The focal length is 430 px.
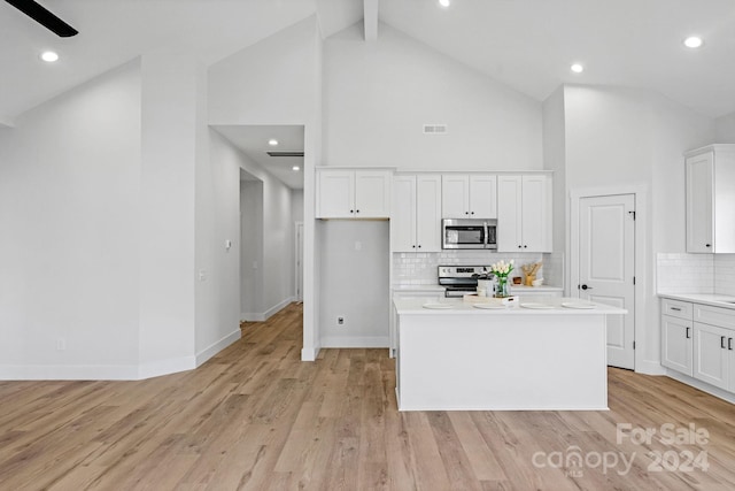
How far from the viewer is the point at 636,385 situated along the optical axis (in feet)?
14.2

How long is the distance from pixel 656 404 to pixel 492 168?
3333mm

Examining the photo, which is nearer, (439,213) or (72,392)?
(72,392)

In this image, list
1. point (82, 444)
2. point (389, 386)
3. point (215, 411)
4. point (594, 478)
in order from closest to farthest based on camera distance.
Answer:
point (594, 478) < point (82, 444) < point (215, 411) < point (389, 386)

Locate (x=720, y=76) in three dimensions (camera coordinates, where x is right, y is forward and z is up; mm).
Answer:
(3417, 4191, 1633)

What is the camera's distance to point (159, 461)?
110 inches

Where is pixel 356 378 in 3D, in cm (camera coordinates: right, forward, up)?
(-12, 460, -141)

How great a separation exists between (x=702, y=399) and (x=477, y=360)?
2.15 meters

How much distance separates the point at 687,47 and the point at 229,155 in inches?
209

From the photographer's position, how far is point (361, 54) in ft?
19.8

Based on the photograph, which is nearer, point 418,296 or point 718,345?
point 718,345

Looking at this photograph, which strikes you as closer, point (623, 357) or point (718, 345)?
point (718, 345)

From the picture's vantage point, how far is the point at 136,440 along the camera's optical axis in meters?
3.10

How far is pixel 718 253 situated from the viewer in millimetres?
4461

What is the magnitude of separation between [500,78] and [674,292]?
11.2 ft

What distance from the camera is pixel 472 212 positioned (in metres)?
5.68

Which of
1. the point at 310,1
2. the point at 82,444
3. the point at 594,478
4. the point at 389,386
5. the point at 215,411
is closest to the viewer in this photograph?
the point at 594,478

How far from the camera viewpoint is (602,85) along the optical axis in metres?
5.05

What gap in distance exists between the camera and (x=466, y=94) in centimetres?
602

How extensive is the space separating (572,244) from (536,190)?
854 millimetres

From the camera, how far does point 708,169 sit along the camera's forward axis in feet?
14.4

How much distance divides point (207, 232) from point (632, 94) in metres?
5.19

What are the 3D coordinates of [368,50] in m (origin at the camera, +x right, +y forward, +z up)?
(0.01, 6.03, 2.72)
